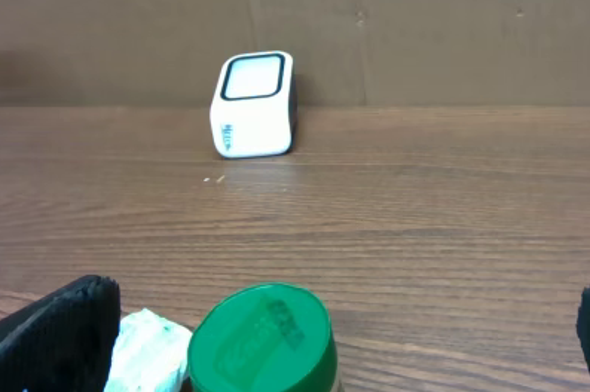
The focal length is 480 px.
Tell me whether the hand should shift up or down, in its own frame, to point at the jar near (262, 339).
Down.
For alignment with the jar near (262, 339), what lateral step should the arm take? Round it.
Left 4 centimeters.
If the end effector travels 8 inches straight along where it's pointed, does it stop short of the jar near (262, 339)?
No.
